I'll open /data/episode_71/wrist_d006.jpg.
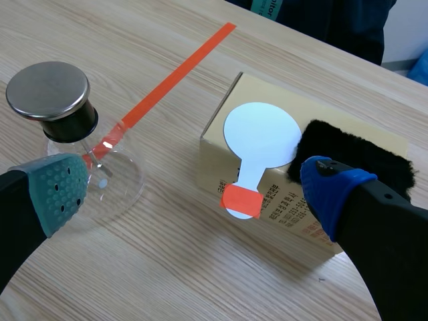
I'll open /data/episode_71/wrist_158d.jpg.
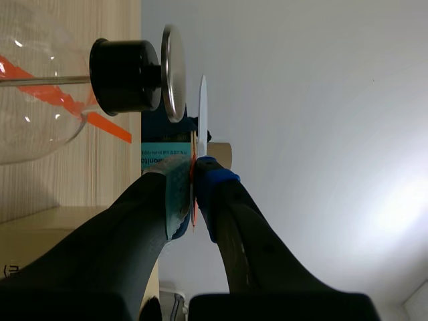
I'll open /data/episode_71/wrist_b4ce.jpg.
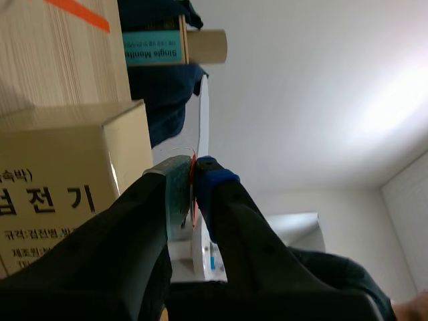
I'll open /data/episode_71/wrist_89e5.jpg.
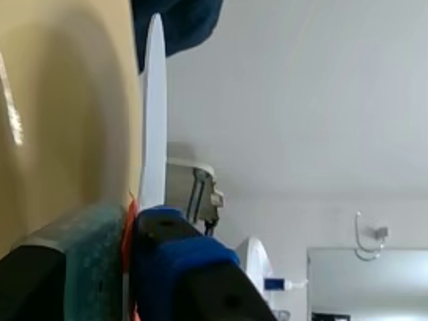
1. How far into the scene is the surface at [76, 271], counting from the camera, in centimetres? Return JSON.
{"estimate_cm": 10.2}
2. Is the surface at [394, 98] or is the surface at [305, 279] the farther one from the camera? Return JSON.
{"estimate": "surface at [305, 279]"}
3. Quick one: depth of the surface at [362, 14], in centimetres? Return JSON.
{"estimate_cm": 142.2}
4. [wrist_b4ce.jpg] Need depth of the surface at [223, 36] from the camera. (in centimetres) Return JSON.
{"estimate_cm": 61.6}
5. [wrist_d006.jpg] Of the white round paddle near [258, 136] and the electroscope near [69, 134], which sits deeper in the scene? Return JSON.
{"estimate": "white round paddle"}
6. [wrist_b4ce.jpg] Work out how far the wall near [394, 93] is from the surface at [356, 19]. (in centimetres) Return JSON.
{"estimate_cm": 53.5}
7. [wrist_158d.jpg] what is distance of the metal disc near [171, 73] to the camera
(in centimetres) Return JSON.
{"estimate_cm": 12.8}
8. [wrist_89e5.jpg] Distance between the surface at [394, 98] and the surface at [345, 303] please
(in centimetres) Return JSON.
{"estimate_cm": 125.3}
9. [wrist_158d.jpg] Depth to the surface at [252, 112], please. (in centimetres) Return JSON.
{"estimate_cm": 107.2}
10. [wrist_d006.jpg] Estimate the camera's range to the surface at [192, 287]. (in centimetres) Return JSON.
{"estimate_cm": 26.4}
